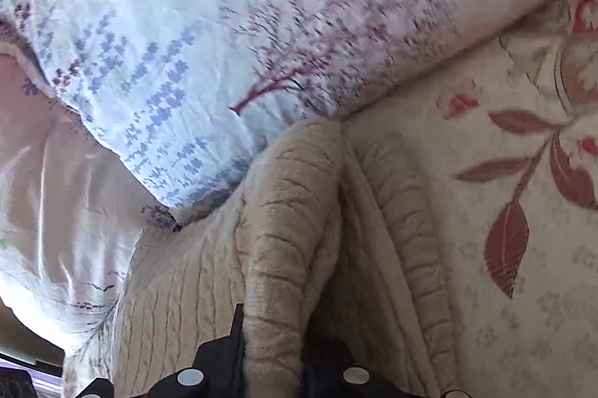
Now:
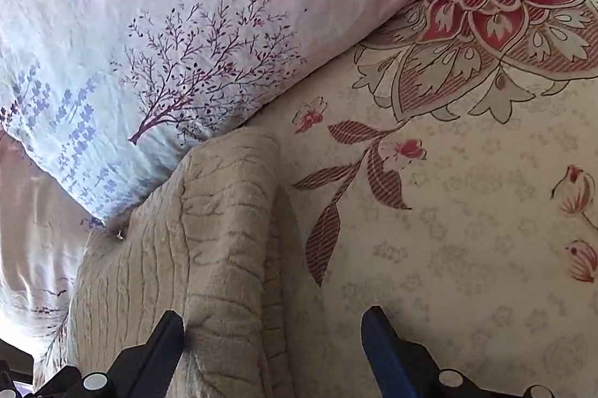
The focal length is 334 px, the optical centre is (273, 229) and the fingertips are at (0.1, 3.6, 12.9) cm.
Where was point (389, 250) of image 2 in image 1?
[588, 256]
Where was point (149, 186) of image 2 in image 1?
[243, 169]
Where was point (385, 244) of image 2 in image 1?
[583, 249]
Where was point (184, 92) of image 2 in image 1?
[318, 53]
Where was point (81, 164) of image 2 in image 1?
[158, 138]
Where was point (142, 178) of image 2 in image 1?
[237, 158]
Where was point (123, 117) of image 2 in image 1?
[228, 79]
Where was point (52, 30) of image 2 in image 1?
out of view
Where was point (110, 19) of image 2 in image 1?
out of view
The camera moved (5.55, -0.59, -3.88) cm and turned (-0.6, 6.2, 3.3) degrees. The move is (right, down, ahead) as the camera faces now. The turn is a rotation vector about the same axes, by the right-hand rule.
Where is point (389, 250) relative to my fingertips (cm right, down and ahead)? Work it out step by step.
In image 1: (588, 256)
Lens distortion: too large to triangulate
Depth: about 12.7 cm
Right of the camera: about 4.6 cm
Down from the camera: about 0.8 cm
Offset = (right, down, depth) - fingertips = (4.6, 0.8, 12.7) - (0.1, 3.6, 12.9) = (4.5, -2.8, -0.2) cm
Between the fingers? no
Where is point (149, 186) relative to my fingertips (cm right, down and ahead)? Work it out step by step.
In image 1: (243, 169)
Lens distortion: too large to triangulate
Depth: about 26.1 cm
Right of the camera: about -10.3 cm
Down from the camera: about -3.6 cm
Offset = (right, down, depth) - fingertips = (-10.3, -3.6, 26.1) - (0.1, 3.6, 12.9) = (-10.4, -7.2, 13.2) cm
Between the fingers? no
